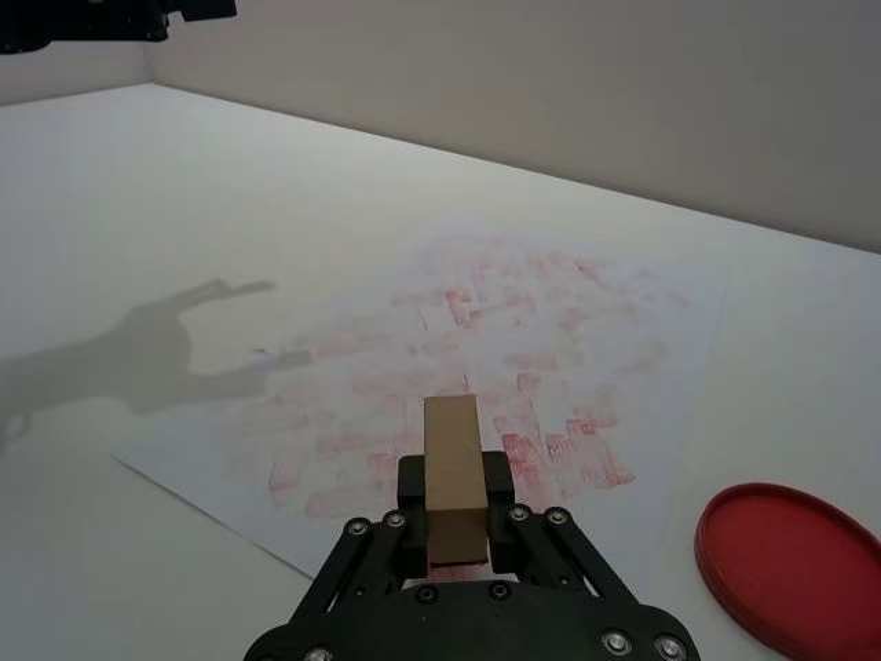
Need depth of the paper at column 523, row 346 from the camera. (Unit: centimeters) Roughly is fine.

29

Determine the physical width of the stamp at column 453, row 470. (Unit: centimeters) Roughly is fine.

2

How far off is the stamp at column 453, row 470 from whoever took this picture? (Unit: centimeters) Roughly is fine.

16

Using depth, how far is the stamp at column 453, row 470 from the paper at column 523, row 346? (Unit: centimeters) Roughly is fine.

14

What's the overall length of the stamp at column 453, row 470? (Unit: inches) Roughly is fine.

2

